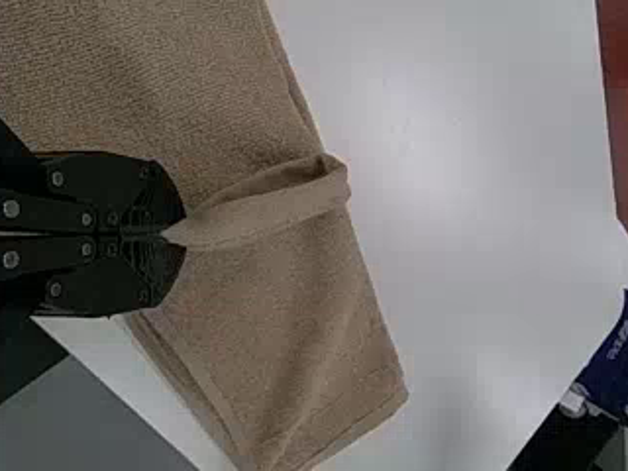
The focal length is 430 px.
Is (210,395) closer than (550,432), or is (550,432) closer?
(210,395)

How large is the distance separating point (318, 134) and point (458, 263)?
0.220 metres

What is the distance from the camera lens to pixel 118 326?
26.8 centimetres

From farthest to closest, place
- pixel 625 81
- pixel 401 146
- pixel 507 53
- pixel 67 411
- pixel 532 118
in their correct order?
pixel 625 81
pixel 67 411
pixel 532 118
pixel 507 53
pixel 401 146

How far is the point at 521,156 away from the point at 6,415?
3.743 ft

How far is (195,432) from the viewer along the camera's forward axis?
313mm

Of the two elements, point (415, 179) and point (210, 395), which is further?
point (415, 179)

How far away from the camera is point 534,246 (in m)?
0.497

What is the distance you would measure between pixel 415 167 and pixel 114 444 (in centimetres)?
115.3

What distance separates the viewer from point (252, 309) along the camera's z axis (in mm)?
307

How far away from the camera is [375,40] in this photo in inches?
12.53

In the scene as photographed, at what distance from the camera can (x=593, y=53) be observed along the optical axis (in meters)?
0.475

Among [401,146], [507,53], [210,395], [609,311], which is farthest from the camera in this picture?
[609,311]

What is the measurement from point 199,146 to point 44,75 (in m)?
0.084

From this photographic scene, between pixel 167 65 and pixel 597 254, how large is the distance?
2.014ft

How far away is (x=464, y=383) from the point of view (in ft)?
1.582

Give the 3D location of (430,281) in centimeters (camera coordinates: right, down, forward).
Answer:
(11.4, 4.5, 41.2)

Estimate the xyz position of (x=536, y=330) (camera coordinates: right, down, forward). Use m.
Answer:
(0.293, 0.125, 0.546)

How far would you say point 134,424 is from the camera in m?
1.152

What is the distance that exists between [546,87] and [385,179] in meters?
0.237

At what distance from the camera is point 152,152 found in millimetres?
247

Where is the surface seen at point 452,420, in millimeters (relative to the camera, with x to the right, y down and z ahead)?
(161, 215, 486)

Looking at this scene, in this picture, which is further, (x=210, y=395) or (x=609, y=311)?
(x=609, y=311)
